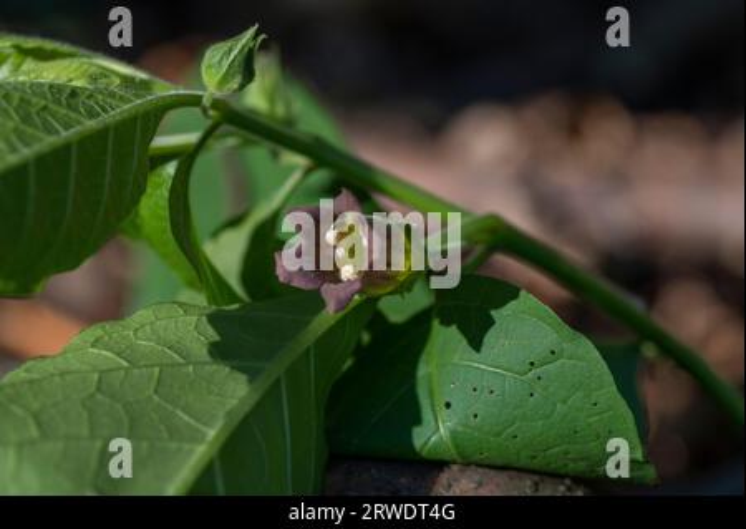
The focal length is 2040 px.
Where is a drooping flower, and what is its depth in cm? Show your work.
Pixel: (339, 256)
Edges: (334, 199), (348, 302)
Apparent size = sqrt((348 - 334)^2 + (302 - 199)^2) = 104 px
Real size: about 2.0 cm
Distance from the camera = focal length * real size / apparent size = 2040 * 2.0 / 104 = 39.2 cm
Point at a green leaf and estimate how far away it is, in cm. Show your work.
Pixel: (486, 390)
Edges: (343, 377), (629, 410)
Apparent size = sqrt((629 - 343)^2 + (410 - 377)^2) = 288 px
Real size: about 5.6 cm
Distance from the camera = focal length * real size / apparent size = 2040 * 5.6 / 288 = 39.7 cm
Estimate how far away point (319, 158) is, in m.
0.44
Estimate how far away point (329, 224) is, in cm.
39.7
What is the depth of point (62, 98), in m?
0.38
